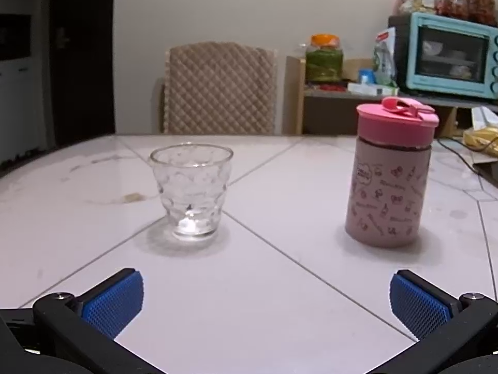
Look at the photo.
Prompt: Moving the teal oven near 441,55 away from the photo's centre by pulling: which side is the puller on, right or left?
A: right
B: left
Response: A

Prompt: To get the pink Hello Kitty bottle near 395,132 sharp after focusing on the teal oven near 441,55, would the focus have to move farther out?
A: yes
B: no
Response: B

